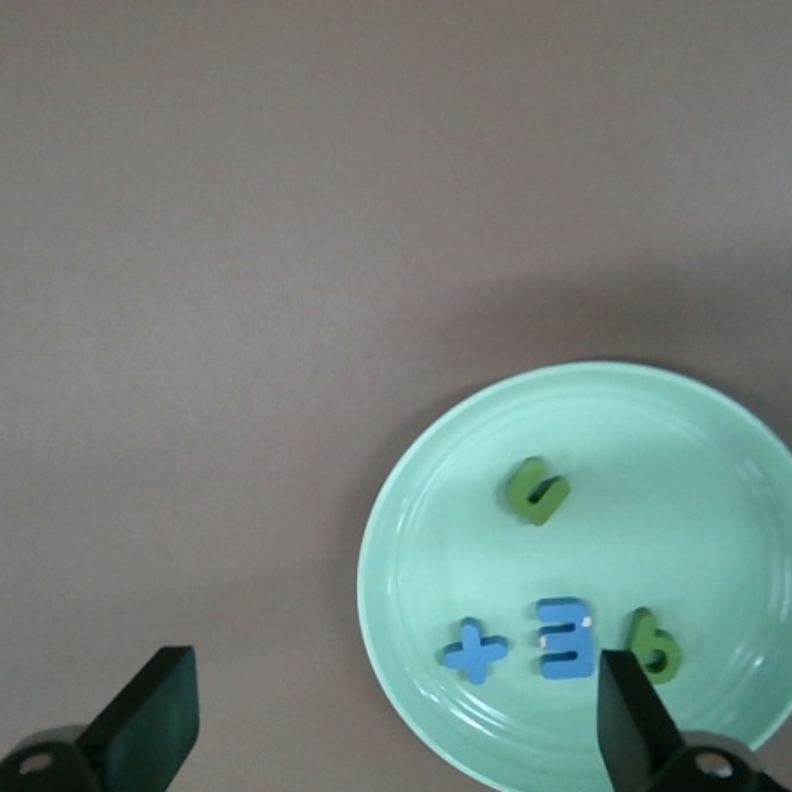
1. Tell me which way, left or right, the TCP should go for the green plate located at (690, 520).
Right
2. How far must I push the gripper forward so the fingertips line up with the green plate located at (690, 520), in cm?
14.1 centimetres
